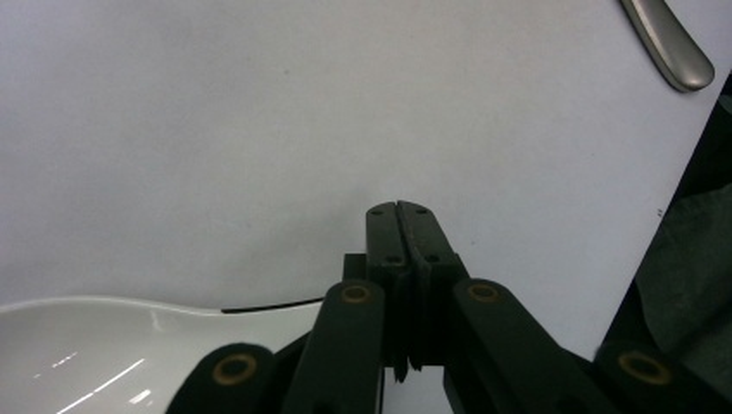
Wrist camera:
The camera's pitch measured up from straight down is 15°.
